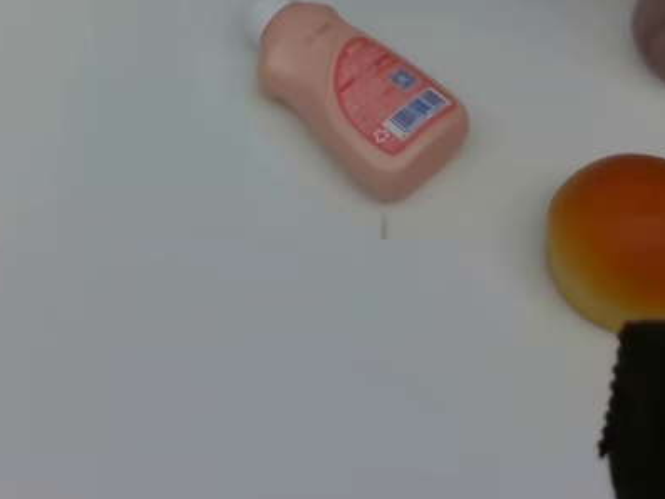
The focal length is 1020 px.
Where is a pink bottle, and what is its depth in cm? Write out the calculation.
Position in the image: (384, 118)
Opposite edges: (310, 124), (385, 48)
Size in the image = √((385 - 310)² + (124 - 48)²) = 107 px
Real size ≈ 4.6 cm
Depth = focal length × real size / size in the image = 1020 × 4.6 / 107 = 43.9 cm
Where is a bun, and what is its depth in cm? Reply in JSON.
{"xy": [640, 248], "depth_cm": 36.2}
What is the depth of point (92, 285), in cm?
40.1
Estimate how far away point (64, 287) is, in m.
0.401
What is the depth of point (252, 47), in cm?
47.4
